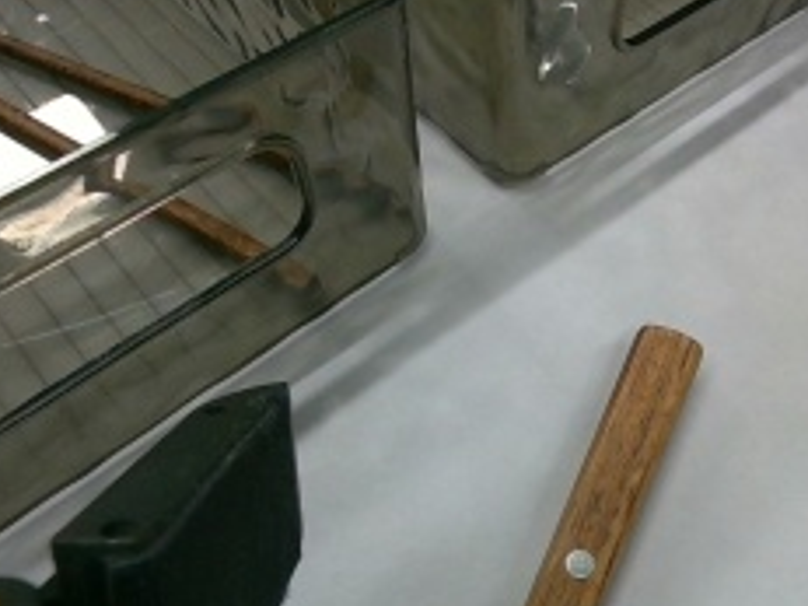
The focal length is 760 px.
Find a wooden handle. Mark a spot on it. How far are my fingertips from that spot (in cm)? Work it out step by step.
Where the fingertips would meet: at (581, 422), depth ≈ 11.4 cm
Wooden handle: at (648, 397), depth ≈ 17.4 cm
Ahead = object depth - fingertip depth = 17.4 - 11.4 = 6.0 cm
Right of the fingertips ≈ 2.0 cm
Down from the fingertips ≈ -0.2 cm
Distance = √(ahead² + right² + down²) = √(6.0² + 2.0² + (-0.2)²) = 6.3 cm
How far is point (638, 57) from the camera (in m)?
0.21
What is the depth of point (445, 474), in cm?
17.6
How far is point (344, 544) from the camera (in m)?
0.17
